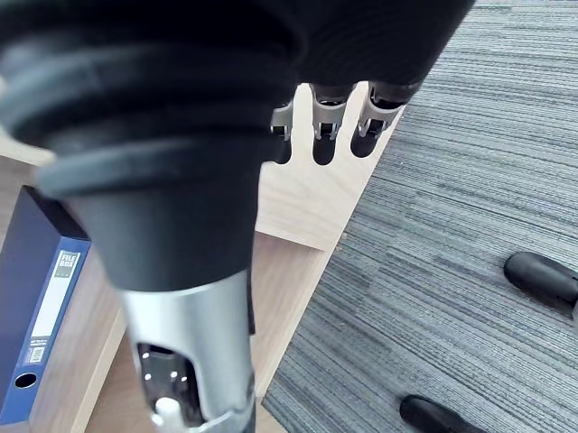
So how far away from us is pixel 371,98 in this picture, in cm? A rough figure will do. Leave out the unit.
13
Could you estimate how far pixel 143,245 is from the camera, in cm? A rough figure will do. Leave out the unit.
5
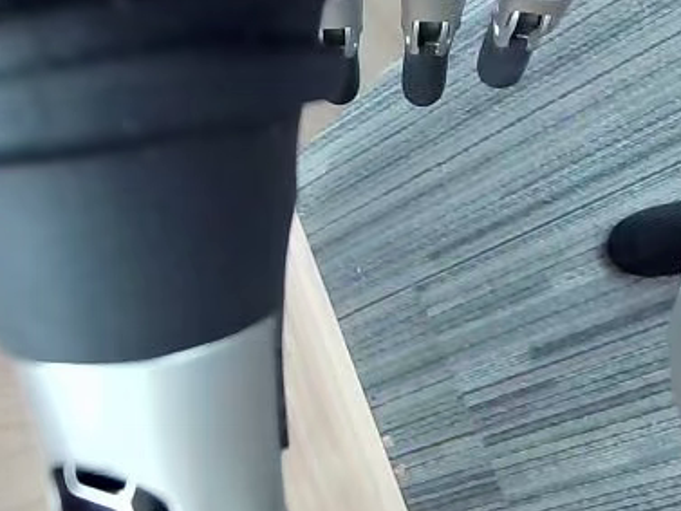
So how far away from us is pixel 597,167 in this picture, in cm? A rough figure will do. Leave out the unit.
56
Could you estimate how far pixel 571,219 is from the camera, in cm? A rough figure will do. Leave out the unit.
57
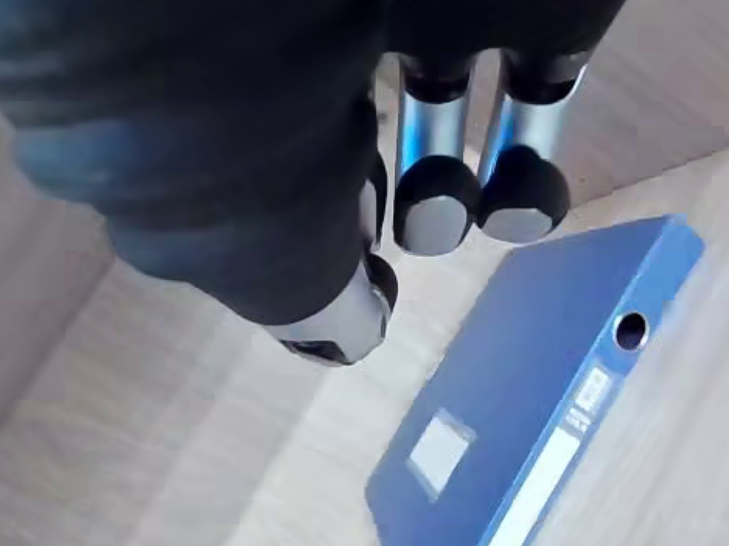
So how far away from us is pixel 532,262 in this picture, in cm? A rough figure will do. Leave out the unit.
45
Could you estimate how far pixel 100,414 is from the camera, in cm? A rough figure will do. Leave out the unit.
41
